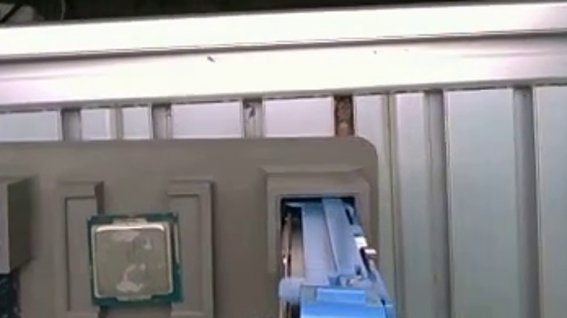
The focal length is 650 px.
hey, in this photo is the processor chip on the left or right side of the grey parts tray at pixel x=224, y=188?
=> left
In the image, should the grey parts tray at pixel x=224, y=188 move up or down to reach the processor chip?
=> down
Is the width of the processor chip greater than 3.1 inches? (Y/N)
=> N
